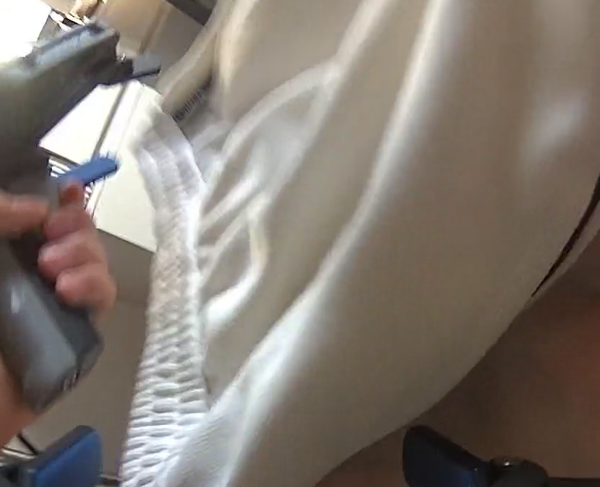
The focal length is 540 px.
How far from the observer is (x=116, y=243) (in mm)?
1158

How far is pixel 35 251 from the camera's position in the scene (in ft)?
0.79

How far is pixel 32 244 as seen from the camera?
241 mm

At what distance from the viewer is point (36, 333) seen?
0.708 ft
